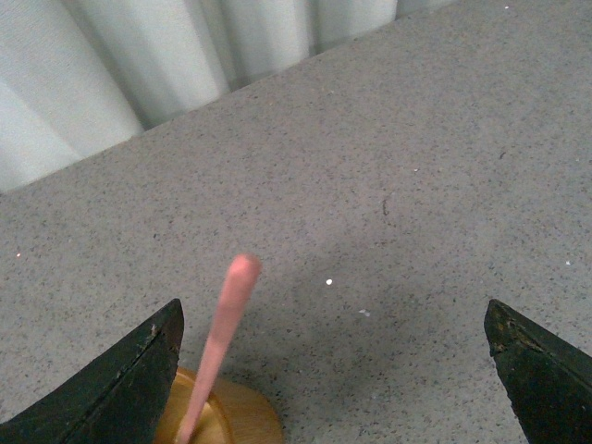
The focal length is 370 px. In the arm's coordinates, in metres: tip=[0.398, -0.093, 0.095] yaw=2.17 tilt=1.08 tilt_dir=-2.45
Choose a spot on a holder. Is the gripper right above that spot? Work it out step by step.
Holder: at (220, 419)
Where the gripper would land: (346, 396)
Error right in the picture ≈ -0.050 m
Error up in the picture ≈ -0.023 m
Picture right, in the arm's axes = (cos(yaw), sin(yaw)) = (cos(2.17), sin(2.17)) = (-0.564, 0.826)
Picture up, in the arm's axes = (-sin(yaw), cos(yaw)) = (-0.826, -0.564)
Move = error right × picture right + error up × picture up = -0.050 × (-0.564, 0.826) + (-0.023) × (-0.826, -0.564) = (0.047, -0.028) m
New position = tip + move = (0.398, -0.093) + (0.047, -0.028) = (0.445, -0.121) m
Length of the move = √(0.047² + (-0.028)²) = 0.055 m
Lined up (within 0.02 m)? 0.055 ≥ 0.02, so no
